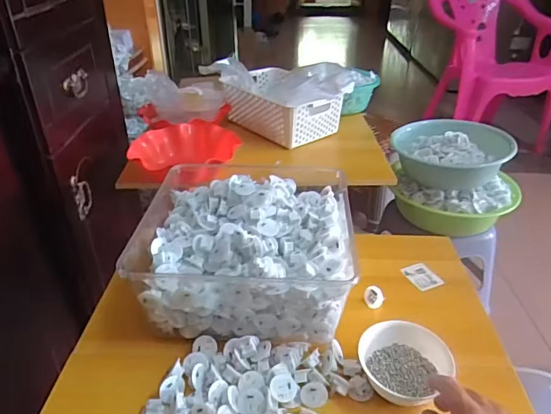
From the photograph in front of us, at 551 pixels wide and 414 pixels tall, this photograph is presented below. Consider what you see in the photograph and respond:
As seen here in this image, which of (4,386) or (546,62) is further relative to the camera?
(546,62)

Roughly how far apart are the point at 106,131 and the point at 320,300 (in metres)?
0.612

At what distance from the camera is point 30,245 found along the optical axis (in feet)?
2.442

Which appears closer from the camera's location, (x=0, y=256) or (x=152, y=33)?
(x=0, y=256)

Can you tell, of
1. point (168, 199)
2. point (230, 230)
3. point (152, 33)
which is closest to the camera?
point (230, 230)

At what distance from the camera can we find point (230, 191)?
706 millimetres

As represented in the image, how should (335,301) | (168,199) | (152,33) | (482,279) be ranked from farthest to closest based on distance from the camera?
(152,33) → (482,279) → (168,199) → (335,301)

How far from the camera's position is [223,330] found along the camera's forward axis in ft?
2.019

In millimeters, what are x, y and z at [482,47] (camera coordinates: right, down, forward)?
(947, -730, 2043)

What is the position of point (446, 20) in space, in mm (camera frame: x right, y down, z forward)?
(739, -808, 1928)

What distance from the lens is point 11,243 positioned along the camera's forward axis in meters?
0.698

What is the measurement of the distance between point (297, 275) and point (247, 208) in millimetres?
154

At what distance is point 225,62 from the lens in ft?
3.649

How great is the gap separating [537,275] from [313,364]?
1740 millimetres

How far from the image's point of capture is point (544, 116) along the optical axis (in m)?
1.999

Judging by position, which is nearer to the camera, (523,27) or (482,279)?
(482,279)

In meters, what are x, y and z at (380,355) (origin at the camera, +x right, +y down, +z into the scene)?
(0.140, 0.199, 0.595)

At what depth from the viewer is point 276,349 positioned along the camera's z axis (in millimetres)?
599

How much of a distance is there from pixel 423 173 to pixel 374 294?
1.696ft

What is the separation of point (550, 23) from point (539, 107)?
369 mm

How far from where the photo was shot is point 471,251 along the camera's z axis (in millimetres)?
1187

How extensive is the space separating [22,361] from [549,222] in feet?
6.451

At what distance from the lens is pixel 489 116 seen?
1.950 meters
